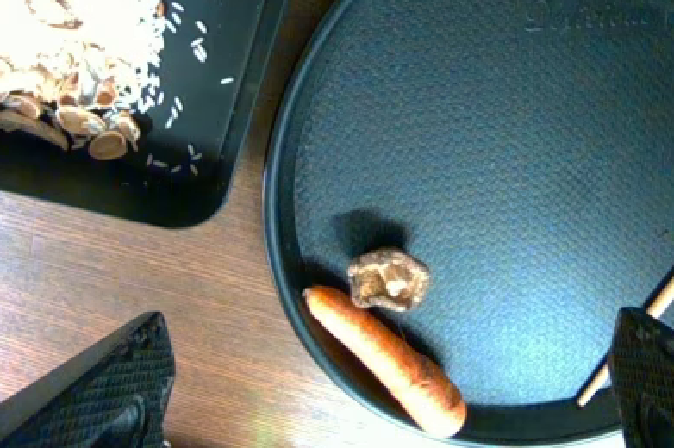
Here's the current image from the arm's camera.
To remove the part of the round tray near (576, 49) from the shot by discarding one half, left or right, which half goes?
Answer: Right.
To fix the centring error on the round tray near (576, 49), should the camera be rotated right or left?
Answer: Right.
